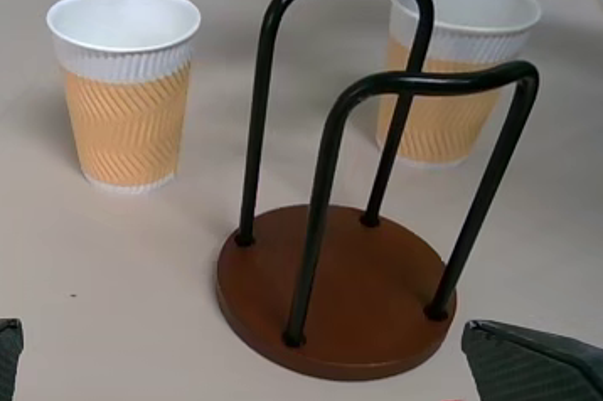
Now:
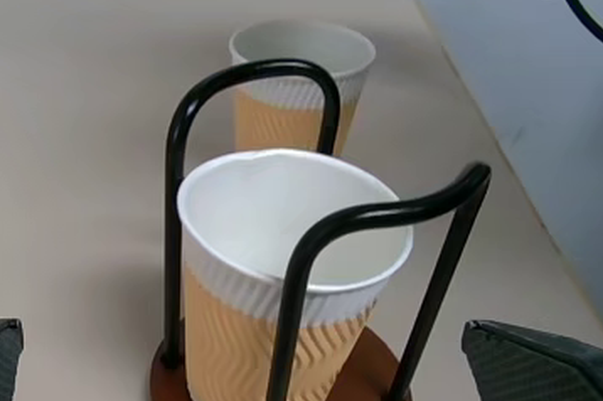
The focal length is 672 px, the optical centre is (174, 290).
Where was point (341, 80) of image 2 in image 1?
[504, 41]
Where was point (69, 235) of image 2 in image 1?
[210, 170]
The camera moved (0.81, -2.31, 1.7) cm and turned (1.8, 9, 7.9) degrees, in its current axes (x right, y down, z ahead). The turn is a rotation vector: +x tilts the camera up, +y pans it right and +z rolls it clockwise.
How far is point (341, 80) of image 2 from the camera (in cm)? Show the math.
In image 1: (504, 41)
Lens distortion: small
Corrected for the turn = (504, 41) rotated by (-1.8, -9, -7.9) degrees = (346, 45)
Shift in y = 45 - 80 = -35 px
Pixels from centre = 45 - 290 = -245 px
Depth = (focal length * move down - pixels from centre * move ahead) / shift = (672 * (-2.31) - (-245) * 1.7) / (-35) = (-1552.32 - (-416.5)) / (-35) = -1135.82 / (-35) = 32.5 cm
